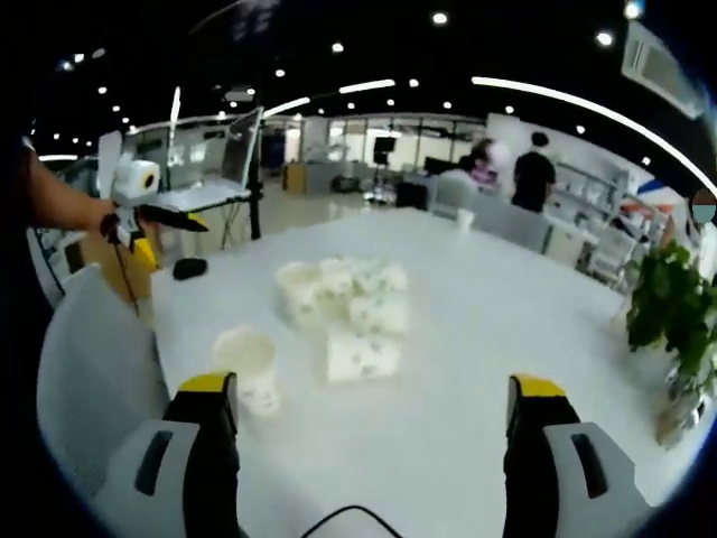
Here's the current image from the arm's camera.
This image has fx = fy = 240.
Estimate how far from the lens the spot at <561, 214> is.
A: 3.4 m
B: 12.6 m
C: 6.5 m
-> A
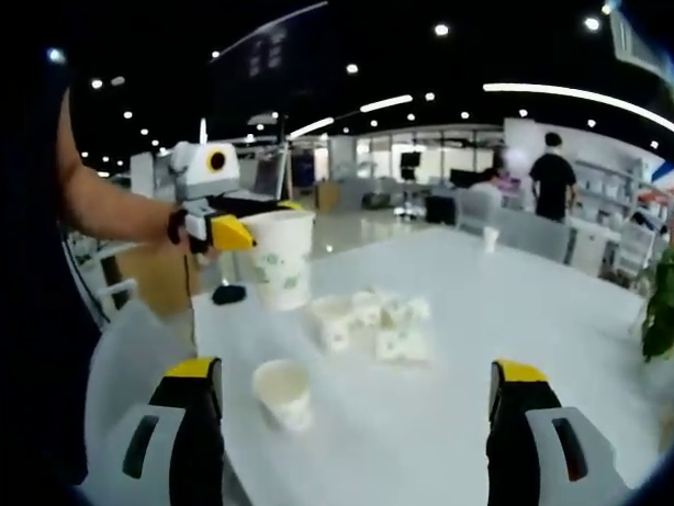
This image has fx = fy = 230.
Estimate how far from the lens the spot at <475, 167> is.
A: 4.6 m
B: 9.0 m
C: 17.8 m
D: 2.3 m
-> A
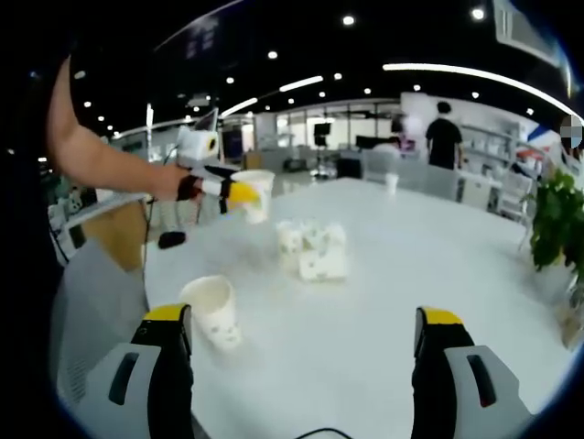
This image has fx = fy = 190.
Estimate how far from the lens the spot at <311, 113> is.
A: 2.8 m
B: 10.7 m
C: 20.8 m
D: 5.5 m
-> D
